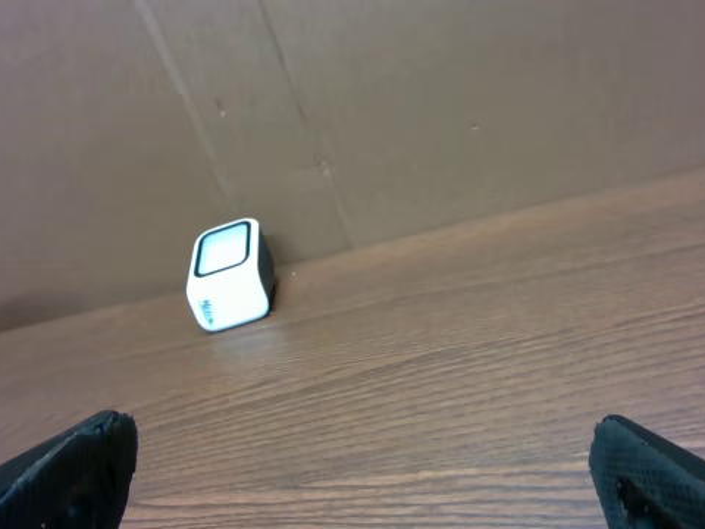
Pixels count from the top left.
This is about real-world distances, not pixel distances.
Measure the straight-line distance from the spot at pixel (585, 413) to the spot at pixel (522, 282). Reply in plain English.
Answer: 173mm
Measure the straight-line distance from the spot at pixel (378, 454) to the spot at pixel (301, 263). Reply in plain English.
Answer: 382mm
Measure the straight-line distance from the spot at pixel (106, 488) to the spot at pixel (256, 207). Reply in plain English.
Answer: 591mm
is the spot at pixel (256, 207) more distant from the lens than the spot at pixel (522, 282)
(Y/N)
Answer: Y
Where along the depth axis is the spot at pixel (585, 413), counting from the camera? Reply in plain English.
Answer: About 300mm from the camera.
The spot at pixel (378, 454) is how far from the camera? Reply in plain English.
Answer: About 329mm from the camera.
Which of the spot at pixel (660, 127) and the spot at pixel (301, 263) is the camera farther from? Reply in plain English.
Answer: It would be the spot at pixel (301, 263).
the depth at the spot at pixel (106, 488)? Reply in plain English.
Answer: Roughly 87mm from the viewpoint.
